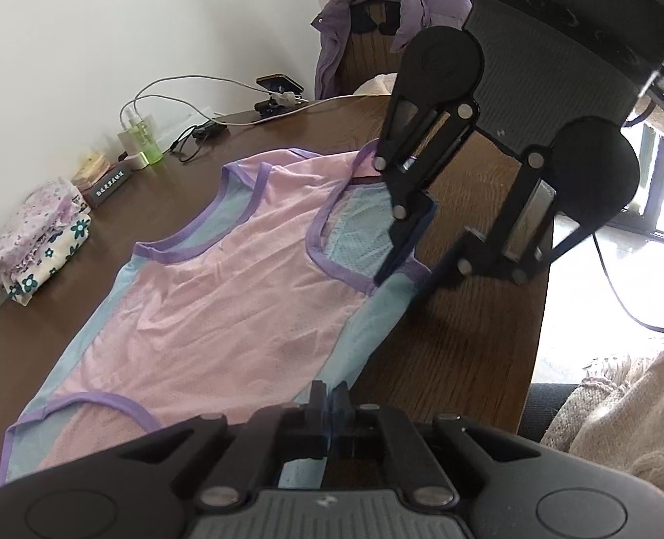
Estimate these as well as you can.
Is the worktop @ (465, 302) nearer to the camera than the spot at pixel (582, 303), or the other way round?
The worktop @ (465, 302).
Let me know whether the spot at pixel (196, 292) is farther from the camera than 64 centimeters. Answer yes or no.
No.
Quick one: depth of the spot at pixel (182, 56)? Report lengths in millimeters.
About 739 millimeters.
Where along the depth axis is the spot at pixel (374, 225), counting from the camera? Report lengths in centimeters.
About 27.8 centimeters.
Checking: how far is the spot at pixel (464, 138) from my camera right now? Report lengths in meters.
About 0.150 meters.
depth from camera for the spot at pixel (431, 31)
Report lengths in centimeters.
About 14.2 centimeters.
